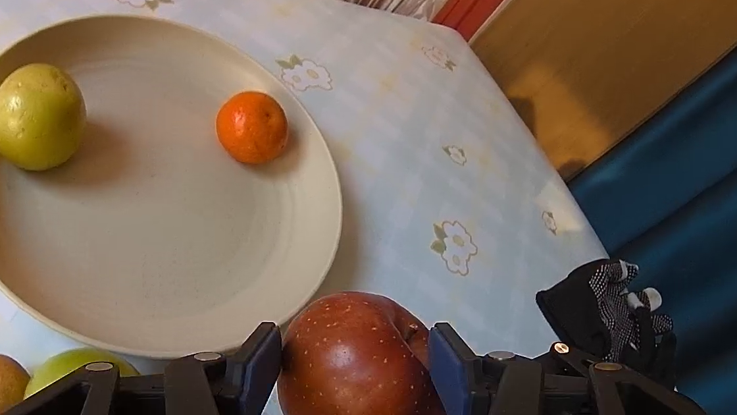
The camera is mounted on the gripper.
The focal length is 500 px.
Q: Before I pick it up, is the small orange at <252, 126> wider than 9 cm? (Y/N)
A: N
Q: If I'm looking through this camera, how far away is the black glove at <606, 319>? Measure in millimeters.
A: Estimated at 359 mm.
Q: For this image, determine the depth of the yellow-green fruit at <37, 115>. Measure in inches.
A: I'd estimate 6.7 in.
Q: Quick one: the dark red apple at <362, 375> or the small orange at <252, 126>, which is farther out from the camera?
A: It's the small orange.
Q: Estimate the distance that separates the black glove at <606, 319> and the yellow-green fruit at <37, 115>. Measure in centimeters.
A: Straight line: 40.6 cm.
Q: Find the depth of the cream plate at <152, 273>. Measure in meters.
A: About 0.203 m from the camera.
